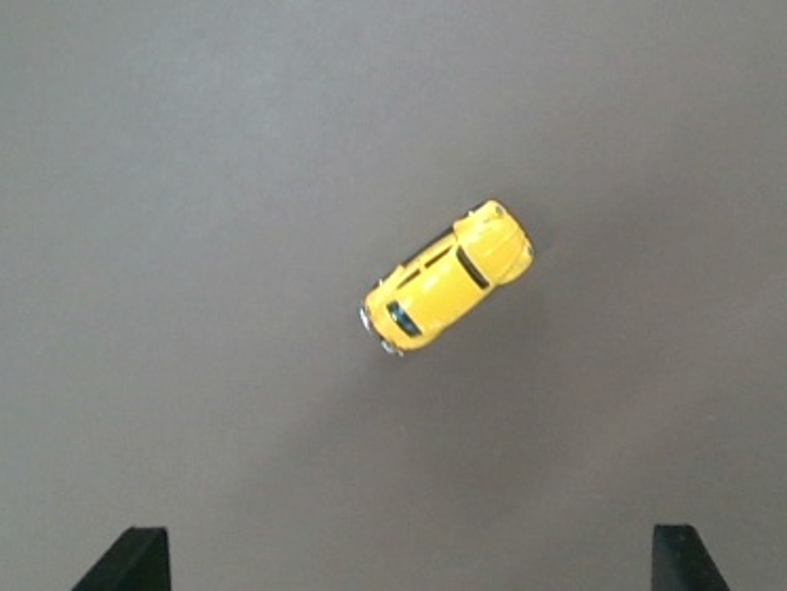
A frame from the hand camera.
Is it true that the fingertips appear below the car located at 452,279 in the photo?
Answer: Yes.
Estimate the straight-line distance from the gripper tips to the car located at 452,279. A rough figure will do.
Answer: Around 31 centimetres, I'd say.
